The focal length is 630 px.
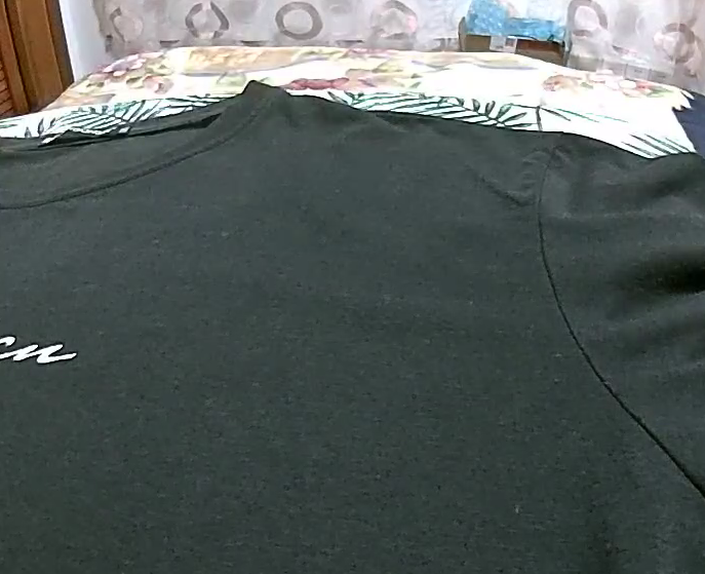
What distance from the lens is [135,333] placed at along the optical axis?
0.582 feet

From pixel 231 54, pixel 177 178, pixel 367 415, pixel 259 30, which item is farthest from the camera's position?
pixel 259 30

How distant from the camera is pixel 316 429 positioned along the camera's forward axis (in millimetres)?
143

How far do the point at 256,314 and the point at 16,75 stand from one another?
1370 millimetres

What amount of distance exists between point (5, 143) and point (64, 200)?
0.394 feet

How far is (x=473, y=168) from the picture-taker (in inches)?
9.30

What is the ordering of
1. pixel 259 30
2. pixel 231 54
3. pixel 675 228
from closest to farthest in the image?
1. pixel 675 228
2. pixel 231 54
3. pixel 259 30

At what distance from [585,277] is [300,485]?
102 mm

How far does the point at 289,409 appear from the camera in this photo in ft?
0.488

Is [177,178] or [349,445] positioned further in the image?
[177,178]

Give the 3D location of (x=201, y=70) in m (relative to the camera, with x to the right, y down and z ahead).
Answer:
(-0.331, -0.484, 1.331)

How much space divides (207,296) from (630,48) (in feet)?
6.390

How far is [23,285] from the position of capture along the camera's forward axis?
20.3 cm

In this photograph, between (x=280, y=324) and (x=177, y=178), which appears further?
(x=177, y=178)

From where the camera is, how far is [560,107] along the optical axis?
1074mm

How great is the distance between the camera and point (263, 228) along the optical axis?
21.3 cm

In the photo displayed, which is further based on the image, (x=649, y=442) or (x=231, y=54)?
(x=231, y=54)

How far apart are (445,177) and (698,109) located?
3.803 feet

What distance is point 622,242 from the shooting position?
18.6cm

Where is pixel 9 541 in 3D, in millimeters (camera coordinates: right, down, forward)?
(-80, 53, 124)

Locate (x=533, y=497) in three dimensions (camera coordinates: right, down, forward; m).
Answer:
(0.037, 0.042, 0.122)

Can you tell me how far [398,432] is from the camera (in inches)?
5.53
